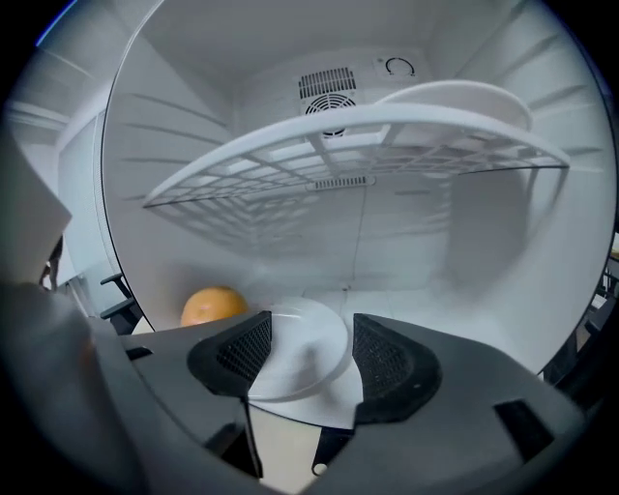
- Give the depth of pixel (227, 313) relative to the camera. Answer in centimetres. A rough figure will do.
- I'd say 11 centimetres.
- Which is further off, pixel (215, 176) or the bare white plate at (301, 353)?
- The bare white plate at (301, 353) is the more distant one.
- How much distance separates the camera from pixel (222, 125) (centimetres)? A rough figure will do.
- Its depth is about 18 centimetres.
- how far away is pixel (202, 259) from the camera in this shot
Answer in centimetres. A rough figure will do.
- Roughly 17 centimetres from the viewpoint.
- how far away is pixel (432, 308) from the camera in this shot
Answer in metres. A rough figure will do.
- About 0.14 metres from the camera.
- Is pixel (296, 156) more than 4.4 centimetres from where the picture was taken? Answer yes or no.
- Yes
